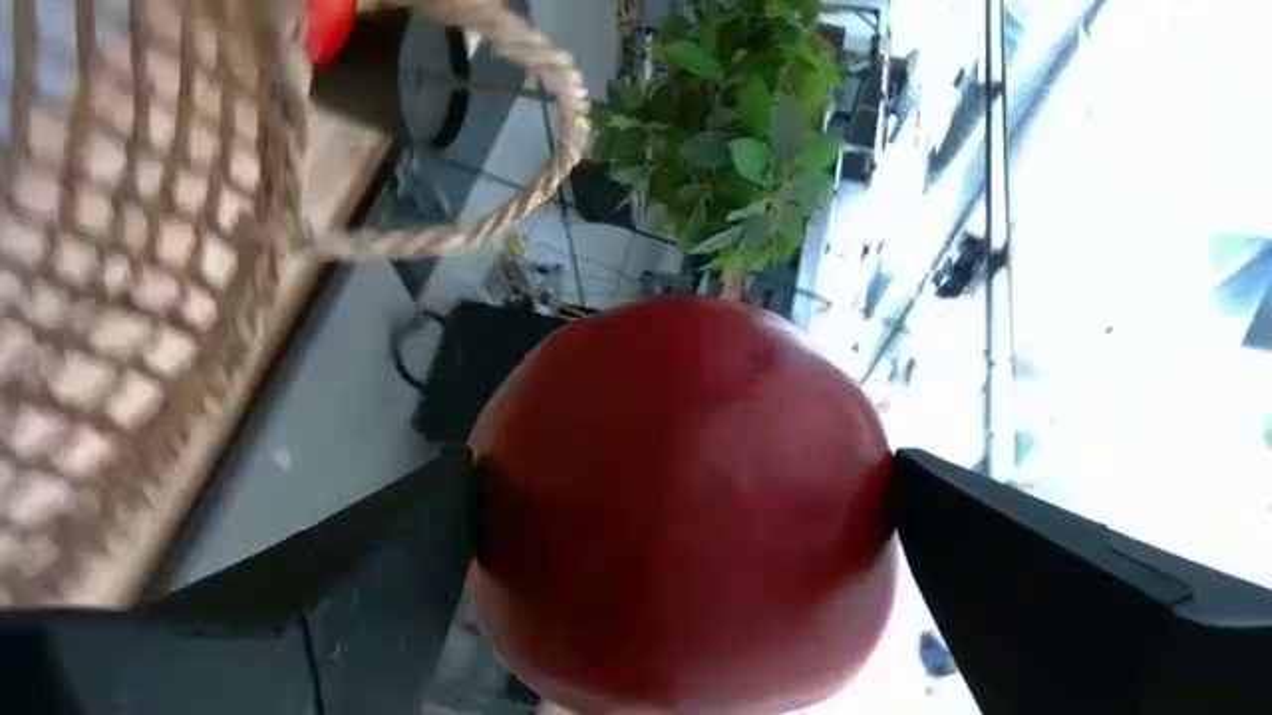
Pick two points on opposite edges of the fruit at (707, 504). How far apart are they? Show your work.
Actual size ≈ 6.2 cm
Opposite edges: (479, 504), (887, 504)
Size in the image = 887 - 479 = 408 px
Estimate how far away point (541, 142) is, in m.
3.826
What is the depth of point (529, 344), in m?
2.811
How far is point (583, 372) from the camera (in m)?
0.097
